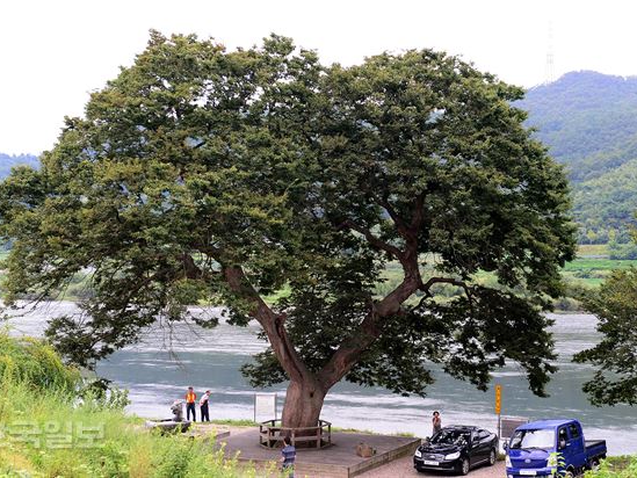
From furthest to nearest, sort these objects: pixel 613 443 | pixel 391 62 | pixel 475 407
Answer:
pixel 475 407
pixel 613 443
pixel 391 62

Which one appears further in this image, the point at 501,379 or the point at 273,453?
the point at 501,379

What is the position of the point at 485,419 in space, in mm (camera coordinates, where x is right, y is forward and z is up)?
(8883, 44007, -9591)

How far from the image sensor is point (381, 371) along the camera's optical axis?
2917 centimetres

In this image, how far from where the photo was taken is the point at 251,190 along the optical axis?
77.4 ft

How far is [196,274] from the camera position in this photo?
972 inches

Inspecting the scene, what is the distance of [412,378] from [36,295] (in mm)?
12853

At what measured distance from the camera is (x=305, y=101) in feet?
83.8

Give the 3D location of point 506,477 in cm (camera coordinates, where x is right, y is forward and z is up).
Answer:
(512, 2255, -649)

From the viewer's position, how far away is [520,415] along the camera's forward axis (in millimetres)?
44464

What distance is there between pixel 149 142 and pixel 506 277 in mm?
11540

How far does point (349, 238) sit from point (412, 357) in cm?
474

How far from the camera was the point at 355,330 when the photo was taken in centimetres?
2737

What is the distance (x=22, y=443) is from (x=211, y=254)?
1376 cm

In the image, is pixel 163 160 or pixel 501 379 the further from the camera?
pixel 501 379

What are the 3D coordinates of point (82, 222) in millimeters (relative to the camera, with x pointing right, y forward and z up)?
(-6456, 22760, 461)

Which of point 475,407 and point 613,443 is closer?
point 613,443

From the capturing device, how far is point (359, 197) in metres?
26.6

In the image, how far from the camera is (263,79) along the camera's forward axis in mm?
24776

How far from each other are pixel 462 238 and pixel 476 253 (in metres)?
0.98

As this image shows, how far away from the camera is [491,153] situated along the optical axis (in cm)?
2459

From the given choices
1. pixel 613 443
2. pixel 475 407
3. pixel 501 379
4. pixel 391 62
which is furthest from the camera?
pixel 501 379

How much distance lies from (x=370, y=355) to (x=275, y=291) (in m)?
3.72
